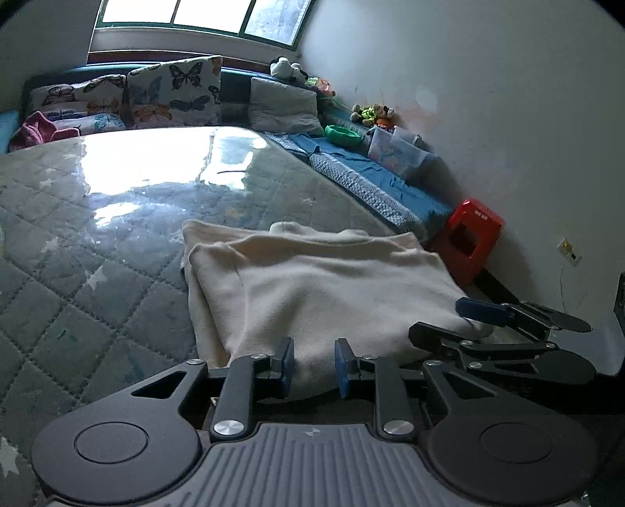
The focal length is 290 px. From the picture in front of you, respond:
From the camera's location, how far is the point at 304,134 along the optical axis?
1.91 meters

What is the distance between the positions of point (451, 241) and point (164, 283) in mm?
1717

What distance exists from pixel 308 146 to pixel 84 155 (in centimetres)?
158.3

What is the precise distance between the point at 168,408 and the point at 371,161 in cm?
206.1

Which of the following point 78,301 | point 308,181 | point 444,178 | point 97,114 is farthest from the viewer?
point 444,178

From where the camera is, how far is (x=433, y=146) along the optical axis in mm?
1818

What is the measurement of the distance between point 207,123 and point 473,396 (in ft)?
6.36

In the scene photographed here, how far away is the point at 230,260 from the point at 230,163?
0.881ft

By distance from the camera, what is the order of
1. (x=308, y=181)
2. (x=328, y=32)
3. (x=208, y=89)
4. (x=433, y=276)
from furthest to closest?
1. (x=328, y=32)
2. (x=208, y=89)
3. (x=308, y=181)
4. (x=433, y=276)

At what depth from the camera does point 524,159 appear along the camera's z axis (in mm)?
1357

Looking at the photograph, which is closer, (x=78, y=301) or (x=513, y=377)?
(x=513, y=377)

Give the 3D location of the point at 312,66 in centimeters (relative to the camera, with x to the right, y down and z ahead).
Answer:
(-1.1, -208.7, 236.3)

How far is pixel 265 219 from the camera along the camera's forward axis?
1.060ft

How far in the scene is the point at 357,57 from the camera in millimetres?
1997

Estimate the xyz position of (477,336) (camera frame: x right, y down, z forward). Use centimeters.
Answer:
(15.1, 5.8, 23.2)

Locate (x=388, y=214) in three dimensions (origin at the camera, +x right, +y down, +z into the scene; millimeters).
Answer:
(371, -293, 1377)

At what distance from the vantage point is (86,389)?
0.383 feet

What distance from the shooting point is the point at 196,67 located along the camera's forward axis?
1325 millimetres

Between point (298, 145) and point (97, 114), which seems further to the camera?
point (298, 145)

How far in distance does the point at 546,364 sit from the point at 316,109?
2.37 metres

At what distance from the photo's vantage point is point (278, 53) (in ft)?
7.52

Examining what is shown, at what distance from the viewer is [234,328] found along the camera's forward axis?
16.3 centimetres

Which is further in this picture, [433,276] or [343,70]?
[343,70]
